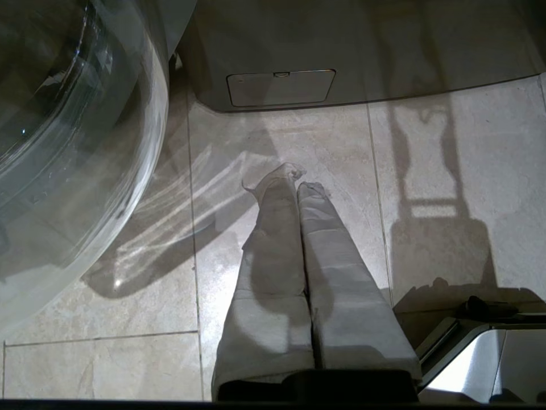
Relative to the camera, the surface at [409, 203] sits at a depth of 63.5 centimeters.
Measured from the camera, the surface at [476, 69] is 59.1 centimeters away.
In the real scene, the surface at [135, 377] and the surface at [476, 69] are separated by 71.6 centimeters, point to point.
